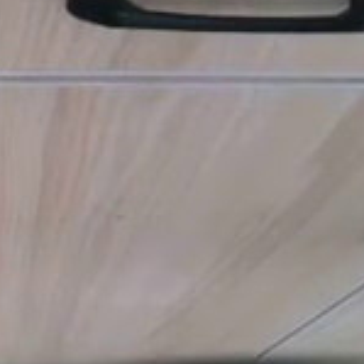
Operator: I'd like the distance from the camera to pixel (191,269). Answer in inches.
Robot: 23.0
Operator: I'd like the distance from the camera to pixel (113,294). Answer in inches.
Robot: 24.7
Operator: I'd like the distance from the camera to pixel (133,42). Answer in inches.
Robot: 12.3
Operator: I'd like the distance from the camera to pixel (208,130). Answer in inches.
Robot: 15.3
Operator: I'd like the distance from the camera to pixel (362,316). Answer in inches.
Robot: 29.5
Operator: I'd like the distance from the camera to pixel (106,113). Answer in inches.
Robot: 14.2
